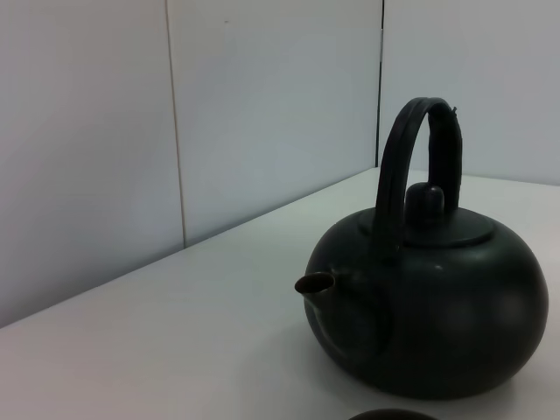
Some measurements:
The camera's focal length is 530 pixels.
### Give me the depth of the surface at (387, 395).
Around 298 mm

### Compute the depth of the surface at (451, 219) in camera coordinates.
Around 298 mm

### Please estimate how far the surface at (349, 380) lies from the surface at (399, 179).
Around 124 mm

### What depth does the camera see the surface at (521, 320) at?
Around 269 mm

